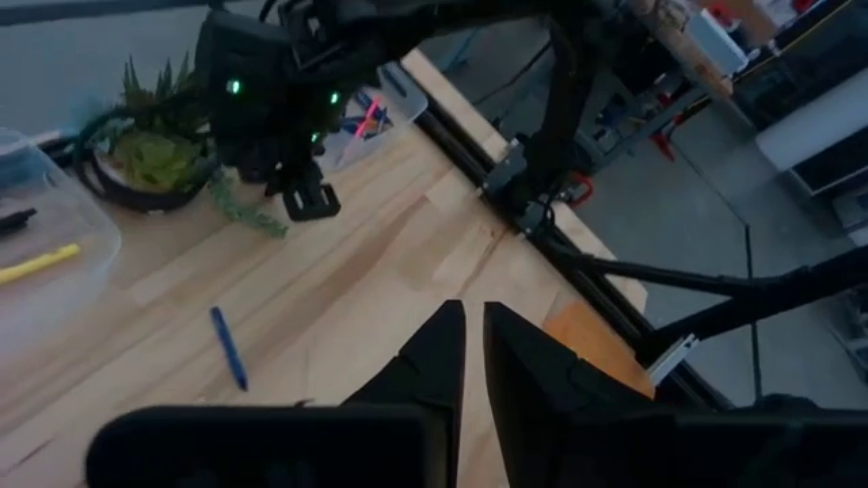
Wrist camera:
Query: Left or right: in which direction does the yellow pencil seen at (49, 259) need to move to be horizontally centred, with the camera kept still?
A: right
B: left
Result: A
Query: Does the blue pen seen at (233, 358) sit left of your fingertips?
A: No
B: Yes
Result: B
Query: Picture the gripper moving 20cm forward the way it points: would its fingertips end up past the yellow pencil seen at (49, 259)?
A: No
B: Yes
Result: A
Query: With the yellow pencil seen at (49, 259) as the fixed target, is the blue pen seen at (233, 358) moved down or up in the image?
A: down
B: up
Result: B
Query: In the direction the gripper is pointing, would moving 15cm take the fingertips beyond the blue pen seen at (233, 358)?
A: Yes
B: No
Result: B
